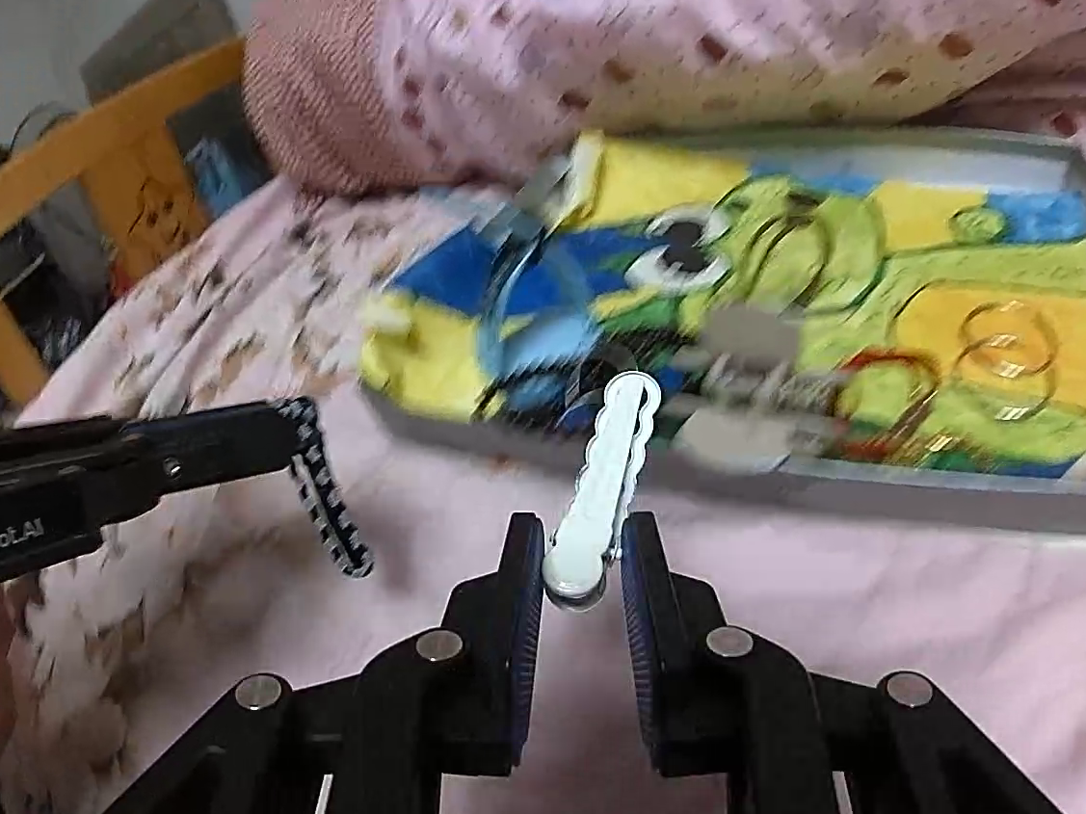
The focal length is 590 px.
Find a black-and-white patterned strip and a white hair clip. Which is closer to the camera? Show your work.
Black-and-white patterned strip: pixel (326, 480), depth ≈ 15.6 cm
White hair clip: pixel (605, 480), depth ≈ 13.1 cm
Comparison: 13.1 < 15.6
Answer: white hair clip
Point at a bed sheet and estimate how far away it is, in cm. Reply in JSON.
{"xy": [876, 664], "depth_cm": 13.6}
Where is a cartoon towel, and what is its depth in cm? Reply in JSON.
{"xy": [1024, 287], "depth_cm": 21.9}
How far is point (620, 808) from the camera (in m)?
0.13
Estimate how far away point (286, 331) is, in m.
0.37
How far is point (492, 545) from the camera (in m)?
0.21
